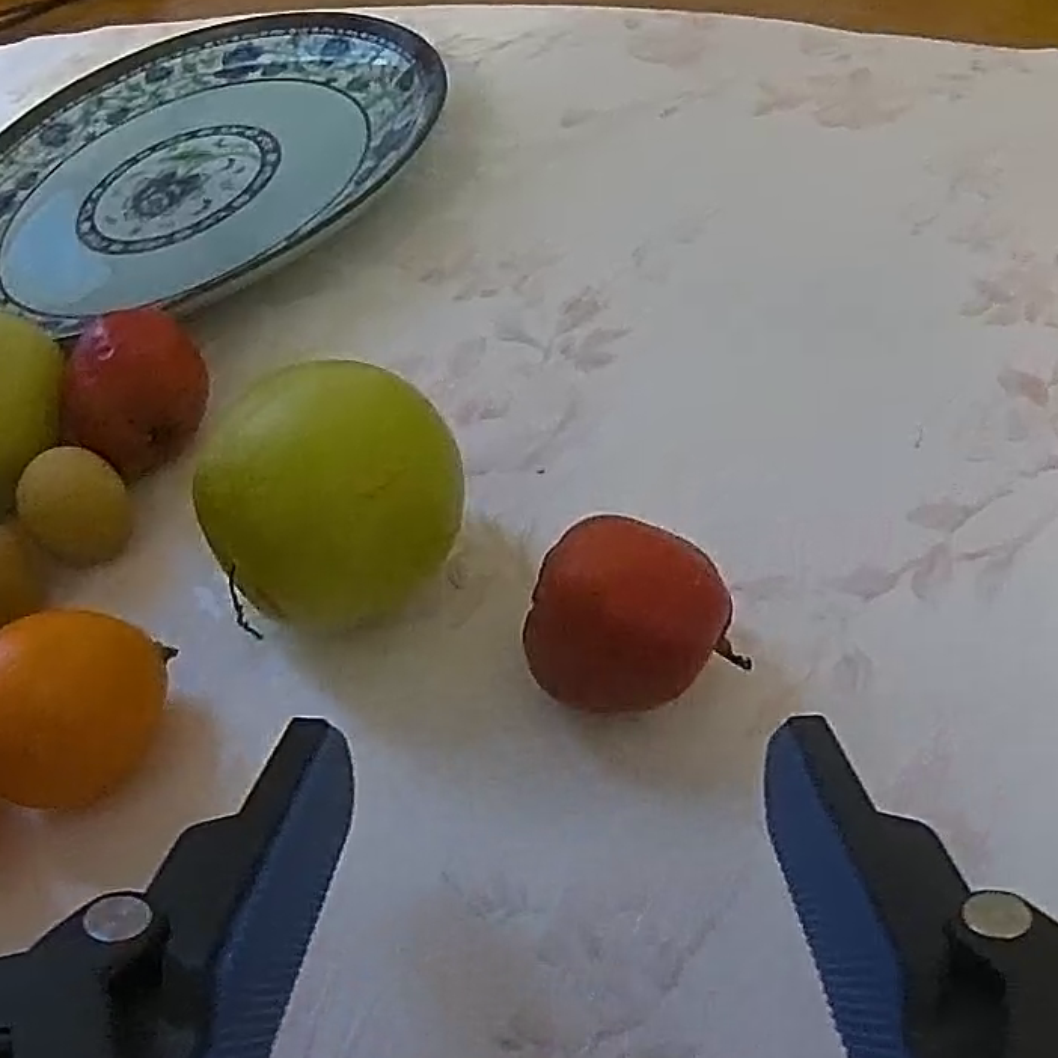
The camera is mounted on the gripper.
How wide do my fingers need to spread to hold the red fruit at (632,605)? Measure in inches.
1.2
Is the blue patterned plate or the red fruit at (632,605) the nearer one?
red fruit
